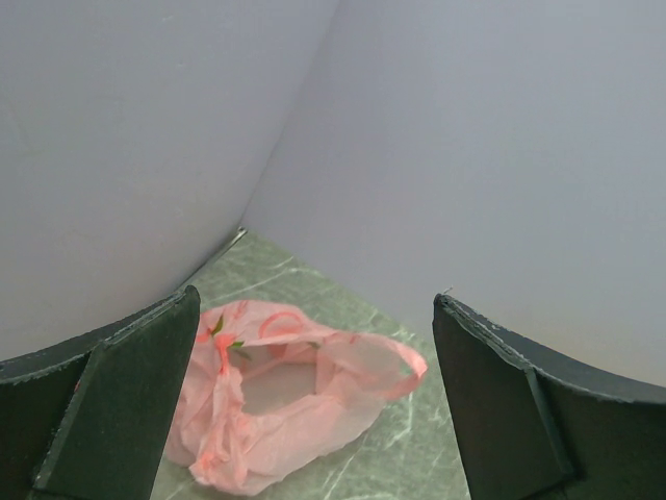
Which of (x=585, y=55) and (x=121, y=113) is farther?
(x=585, y=55)

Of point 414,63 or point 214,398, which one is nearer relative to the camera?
point 214,398

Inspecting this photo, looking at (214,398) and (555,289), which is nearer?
(214,398)

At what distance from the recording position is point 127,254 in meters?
0.488

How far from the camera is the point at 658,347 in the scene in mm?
807

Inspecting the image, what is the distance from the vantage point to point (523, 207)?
2.504 feet

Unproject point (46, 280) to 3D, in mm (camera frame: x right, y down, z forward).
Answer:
(-258, 25, 365)

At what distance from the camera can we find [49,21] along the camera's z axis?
23.7 centimetres

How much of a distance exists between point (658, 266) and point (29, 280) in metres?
0.948

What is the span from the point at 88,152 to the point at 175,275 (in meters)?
0.397

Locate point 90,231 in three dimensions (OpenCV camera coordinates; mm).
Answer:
(-231, -20, 387)

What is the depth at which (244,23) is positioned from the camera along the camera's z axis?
44.0 centimetres

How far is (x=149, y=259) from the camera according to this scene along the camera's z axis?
1.824ft

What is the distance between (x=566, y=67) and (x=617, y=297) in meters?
0.447

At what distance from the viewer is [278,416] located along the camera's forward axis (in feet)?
1.802

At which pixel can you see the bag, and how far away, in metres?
(291, 391), 0.669 metres

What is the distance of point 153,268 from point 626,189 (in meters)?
0.792

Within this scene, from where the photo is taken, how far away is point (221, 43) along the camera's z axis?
0.420 meters
